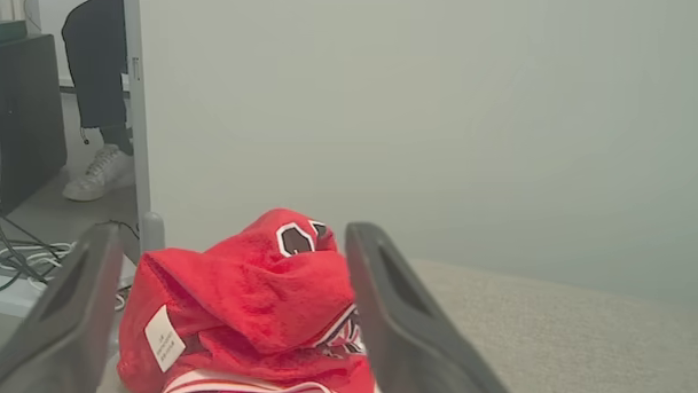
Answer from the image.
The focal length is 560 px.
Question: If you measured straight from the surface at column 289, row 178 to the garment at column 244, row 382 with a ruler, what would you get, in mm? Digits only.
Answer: 588

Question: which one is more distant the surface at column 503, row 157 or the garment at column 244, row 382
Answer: surface at column 503, row 157

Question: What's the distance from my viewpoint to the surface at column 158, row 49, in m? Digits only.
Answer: 0.853

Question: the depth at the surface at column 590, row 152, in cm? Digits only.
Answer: 77.3

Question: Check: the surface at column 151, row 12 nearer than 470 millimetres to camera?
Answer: No.

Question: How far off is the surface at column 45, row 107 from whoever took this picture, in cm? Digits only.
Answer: 177.9

